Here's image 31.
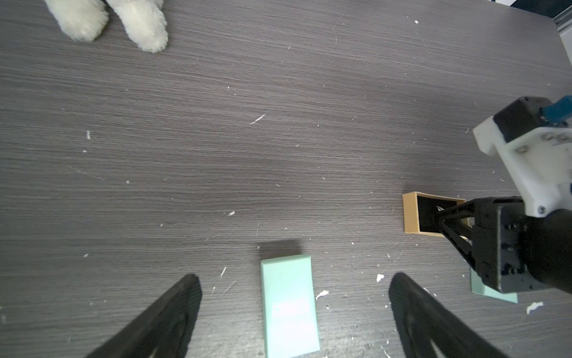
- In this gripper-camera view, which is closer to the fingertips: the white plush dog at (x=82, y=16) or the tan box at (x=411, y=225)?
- the tan box
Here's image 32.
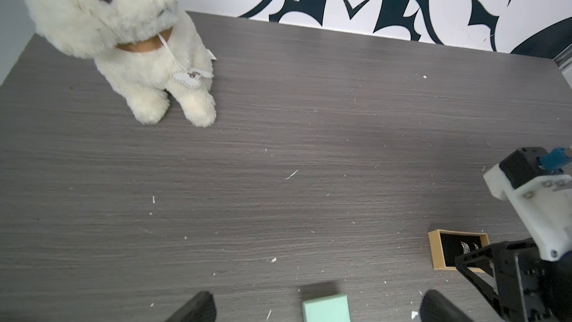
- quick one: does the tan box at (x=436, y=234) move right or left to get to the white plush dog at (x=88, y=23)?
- left
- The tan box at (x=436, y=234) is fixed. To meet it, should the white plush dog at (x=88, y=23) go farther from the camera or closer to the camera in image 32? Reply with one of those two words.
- farther
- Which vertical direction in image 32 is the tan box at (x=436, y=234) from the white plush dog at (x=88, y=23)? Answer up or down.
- down
